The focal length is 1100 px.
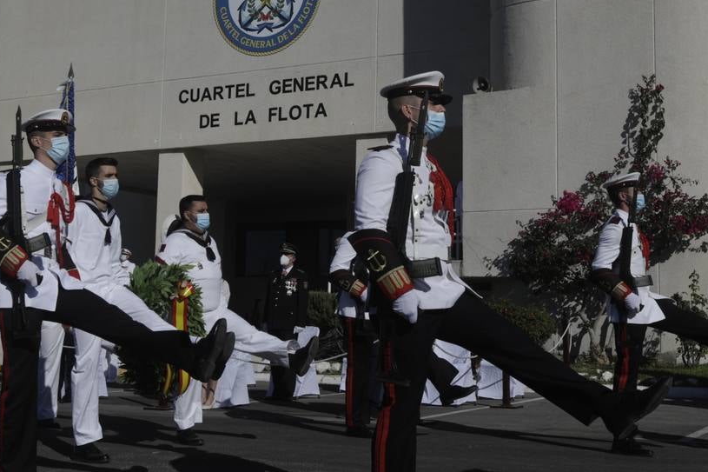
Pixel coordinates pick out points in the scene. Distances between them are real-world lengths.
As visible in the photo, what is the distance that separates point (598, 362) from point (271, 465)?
1256 centimetres

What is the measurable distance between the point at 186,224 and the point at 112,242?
2002mm

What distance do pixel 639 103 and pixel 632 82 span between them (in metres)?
0.42

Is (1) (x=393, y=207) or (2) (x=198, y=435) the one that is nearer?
(1) (x=393, y=207)

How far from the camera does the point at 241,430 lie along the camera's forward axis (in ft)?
33.2

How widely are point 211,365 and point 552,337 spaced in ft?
47.9

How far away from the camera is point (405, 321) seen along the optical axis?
204 inches

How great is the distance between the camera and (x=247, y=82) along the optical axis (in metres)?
25.0

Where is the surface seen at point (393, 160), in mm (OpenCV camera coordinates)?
(192, -373, 5423)

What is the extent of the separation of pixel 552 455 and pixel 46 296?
4.11 meters

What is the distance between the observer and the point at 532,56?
20.3 m

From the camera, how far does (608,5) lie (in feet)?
64.7

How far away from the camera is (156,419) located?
1097cm

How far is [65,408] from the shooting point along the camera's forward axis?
42.6 ft

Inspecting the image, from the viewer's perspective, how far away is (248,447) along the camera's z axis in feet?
28.5

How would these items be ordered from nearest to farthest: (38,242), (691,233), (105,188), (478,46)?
1. (38,242)
2. (105,188)
3. (691,233)
4. (478,46)

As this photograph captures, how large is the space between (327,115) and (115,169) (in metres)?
14.7

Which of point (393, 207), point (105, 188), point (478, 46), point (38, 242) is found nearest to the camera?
point (393, 207)

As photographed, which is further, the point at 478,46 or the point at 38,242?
the point at 478,46

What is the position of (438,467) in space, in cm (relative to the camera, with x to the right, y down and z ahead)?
(56, 154, 746)

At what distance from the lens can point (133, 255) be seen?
32284 millimetres

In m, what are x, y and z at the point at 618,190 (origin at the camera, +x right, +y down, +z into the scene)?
(2.23, -0.38, 9.36)

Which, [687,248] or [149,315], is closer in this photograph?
[149,315]
